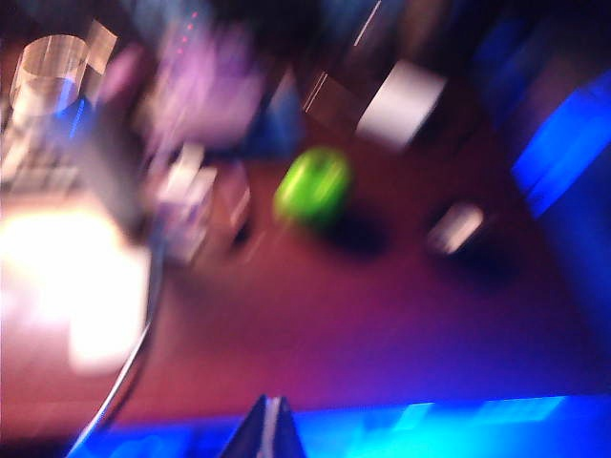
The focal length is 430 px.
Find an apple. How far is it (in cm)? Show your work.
Position in the image: (314, 186)
Edges: (284, 175), (345, 196)
Apparent size = sqrt((345 - 284)^2 + (196 - 175)^2) = 65 px
Actual size: about 7.2 cm
Depth = focal length * actual size / apparent size = 430 * 7.2 / 65 = 47.6 cm
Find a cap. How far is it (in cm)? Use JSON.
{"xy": [457, 228], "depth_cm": 51.7}
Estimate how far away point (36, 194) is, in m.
0.511
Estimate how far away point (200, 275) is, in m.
0.480
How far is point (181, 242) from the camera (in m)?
0.496
